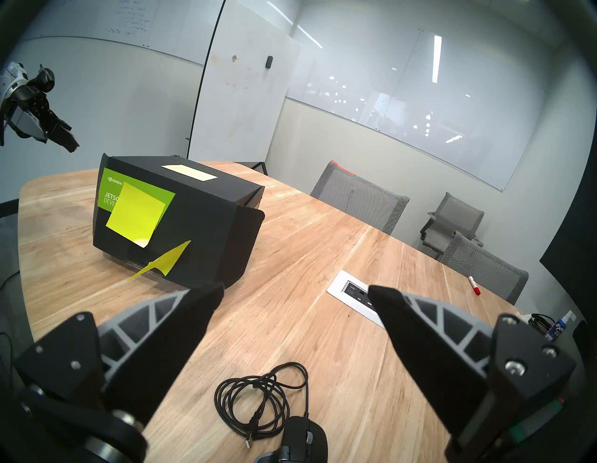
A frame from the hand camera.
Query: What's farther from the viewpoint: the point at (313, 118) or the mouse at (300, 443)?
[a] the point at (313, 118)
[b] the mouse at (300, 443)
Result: a
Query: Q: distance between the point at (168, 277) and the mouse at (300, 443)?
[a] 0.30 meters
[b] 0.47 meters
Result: a
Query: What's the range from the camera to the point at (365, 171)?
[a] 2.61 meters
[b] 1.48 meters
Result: a
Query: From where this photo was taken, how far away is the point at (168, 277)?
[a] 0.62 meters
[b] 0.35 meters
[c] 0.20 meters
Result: b
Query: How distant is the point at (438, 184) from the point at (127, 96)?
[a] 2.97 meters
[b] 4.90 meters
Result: a
